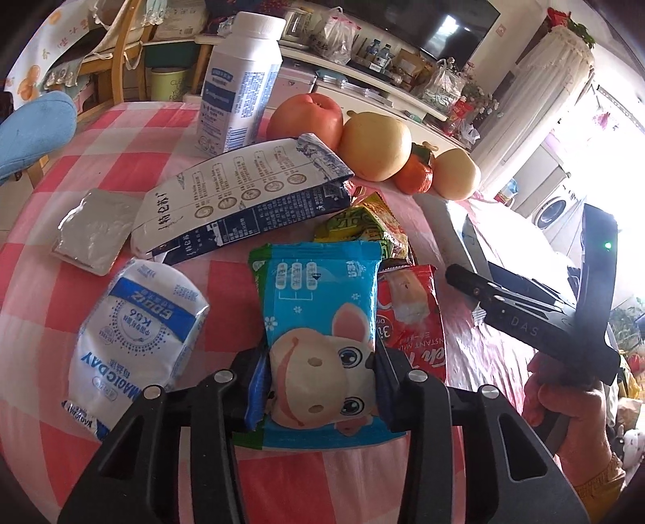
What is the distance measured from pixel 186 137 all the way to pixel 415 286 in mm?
251

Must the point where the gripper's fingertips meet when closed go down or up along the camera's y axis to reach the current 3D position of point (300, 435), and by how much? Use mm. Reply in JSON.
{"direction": "down", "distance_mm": 34}

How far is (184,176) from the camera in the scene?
0.136 metres

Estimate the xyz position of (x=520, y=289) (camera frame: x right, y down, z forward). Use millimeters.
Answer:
(198, 23, 193)

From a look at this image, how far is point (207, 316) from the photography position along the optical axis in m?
0.123

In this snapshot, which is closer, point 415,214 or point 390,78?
point 415,214

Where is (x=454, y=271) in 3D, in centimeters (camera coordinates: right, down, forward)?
(10.9, 0.4, 18.8)

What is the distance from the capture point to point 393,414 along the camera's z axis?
64 millimetres

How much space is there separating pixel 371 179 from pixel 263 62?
16.6 cm

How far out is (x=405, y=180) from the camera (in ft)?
0.889

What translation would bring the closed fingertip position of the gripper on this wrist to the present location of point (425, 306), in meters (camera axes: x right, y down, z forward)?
(0.066, -0.008, 0.020)

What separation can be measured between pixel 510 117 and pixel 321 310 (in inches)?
75.28

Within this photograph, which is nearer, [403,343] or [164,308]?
[164,308]

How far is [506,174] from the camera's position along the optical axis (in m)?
1.395

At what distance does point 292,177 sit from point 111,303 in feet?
0.394

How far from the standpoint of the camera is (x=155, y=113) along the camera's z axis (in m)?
0.209

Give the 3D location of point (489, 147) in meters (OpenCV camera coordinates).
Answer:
(1.159, -0.834, 1.305)

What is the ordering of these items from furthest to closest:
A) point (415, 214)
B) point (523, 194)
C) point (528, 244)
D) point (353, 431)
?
point (523, 194) > point (528, 244) > point (415, 214) > point (353, 431)

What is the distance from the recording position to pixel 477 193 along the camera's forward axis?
0.450m

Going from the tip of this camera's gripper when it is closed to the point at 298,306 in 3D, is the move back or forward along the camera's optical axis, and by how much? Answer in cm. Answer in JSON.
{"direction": "back", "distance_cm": 3.4}

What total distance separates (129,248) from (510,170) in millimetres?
2071

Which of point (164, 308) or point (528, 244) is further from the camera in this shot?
point (528, 244)

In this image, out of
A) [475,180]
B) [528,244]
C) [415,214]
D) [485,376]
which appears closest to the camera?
[485,376]

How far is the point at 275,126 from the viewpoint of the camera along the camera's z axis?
203mm

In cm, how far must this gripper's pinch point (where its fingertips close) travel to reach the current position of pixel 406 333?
5.1

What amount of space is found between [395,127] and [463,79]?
1.526 metres

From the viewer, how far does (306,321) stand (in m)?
0.094
